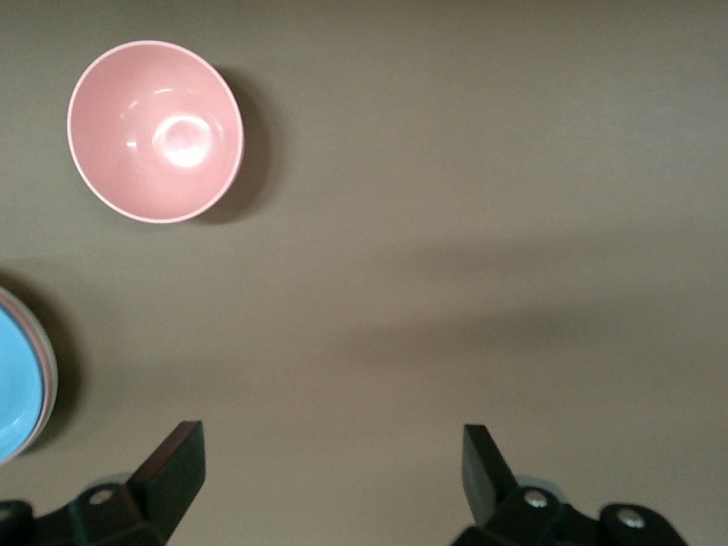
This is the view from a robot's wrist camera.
From the look of it, point x=554, y=399 is 42.5 centimeters from the camera.
Point x=535, y=205 is at a depth of 39.6 centimeters.
Point x=74, y=66 and point x=71, y=39 are 2.2 centimeters apart.
Straight-line distance, point x=93, y=200 to point x=408, y=481: 40.4 centimeters.
